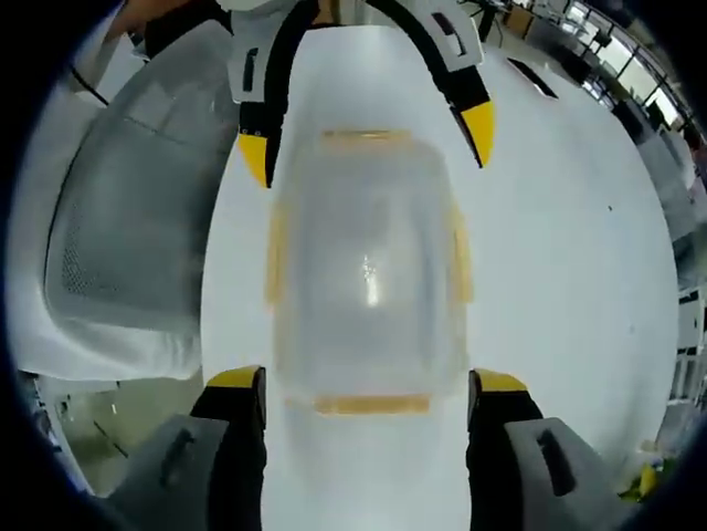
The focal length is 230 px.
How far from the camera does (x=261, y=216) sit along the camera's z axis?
21.5cm

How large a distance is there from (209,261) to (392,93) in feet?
1.014

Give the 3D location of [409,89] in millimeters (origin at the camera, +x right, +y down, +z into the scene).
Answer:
(69, -254, 254)

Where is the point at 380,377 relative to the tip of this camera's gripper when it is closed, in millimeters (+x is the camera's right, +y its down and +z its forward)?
(5, 36, 54)

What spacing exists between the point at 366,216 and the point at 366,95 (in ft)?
0.613

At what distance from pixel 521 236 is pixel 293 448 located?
0.313 meters

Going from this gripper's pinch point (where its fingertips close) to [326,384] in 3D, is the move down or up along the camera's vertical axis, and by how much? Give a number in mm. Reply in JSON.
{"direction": "down", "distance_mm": 43}

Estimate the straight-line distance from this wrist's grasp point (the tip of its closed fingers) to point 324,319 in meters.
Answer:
0.079

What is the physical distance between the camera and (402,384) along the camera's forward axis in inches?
7.07

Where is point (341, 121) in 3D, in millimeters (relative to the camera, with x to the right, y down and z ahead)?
(-22, -177, 240)

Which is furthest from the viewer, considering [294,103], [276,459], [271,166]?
[294,103]

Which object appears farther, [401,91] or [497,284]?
[401,91]

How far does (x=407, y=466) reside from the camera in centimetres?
16.0

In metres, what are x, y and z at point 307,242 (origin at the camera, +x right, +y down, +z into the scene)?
(-0.048, -0.024, 0.208)

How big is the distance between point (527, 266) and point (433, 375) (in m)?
0.146

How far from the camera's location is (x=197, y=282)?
0.209m

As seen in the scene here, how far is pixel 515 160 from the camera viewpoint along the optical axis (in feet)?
0.743

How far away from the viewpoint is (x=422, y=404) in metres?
0.175

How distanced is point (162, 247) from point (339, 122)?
243 mm

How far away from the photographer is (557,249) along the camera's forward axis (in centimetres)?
20.1

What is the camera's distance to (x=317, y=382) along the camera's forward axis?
7.14 inches

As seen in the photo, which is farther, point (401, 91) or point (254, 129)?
point (401, 91)

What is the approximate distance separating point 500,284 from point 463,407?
0.396ft

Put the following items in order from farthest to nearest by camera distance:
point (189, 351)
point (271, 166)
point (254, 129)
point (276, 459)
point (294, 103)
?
point (294, 103), point (189, 351), point (276, 459), point (271, 166), point (254, 129)

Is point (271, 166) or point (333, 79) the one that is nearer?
point (271, 166)

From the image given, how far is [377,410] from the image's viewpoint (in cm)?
17.5

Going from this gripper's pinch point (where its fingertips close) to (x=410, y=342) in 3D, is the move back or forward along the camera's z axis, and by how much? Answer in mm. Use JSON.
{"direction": "forward", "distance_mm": 59}
